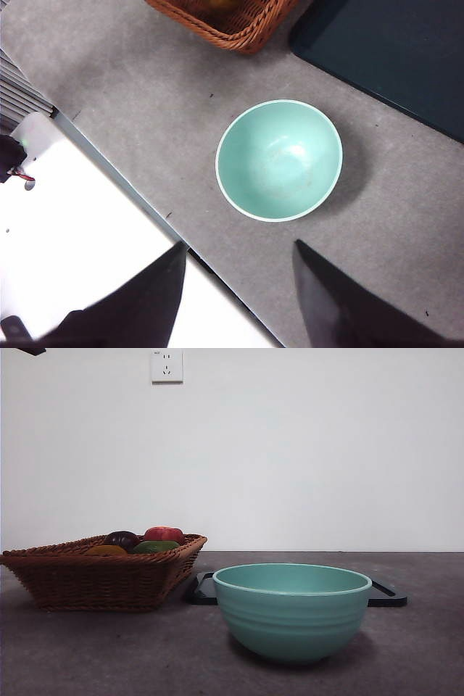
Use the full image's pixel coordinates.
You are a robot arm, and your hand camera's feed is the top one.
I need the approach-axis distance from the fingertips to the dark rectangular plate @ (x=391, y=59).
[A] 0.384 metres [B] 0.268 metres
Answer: [B]
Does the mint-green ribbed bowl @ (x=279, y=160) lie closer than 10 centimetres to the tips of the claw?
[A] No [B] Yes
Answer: [A]
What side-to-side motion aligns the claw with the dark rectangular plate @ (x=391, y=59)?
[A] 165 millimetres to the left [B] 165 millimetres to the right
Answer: [B]
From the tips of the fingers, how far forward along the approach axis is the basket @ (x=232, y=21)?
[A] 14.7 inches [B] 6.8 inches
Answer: [A]
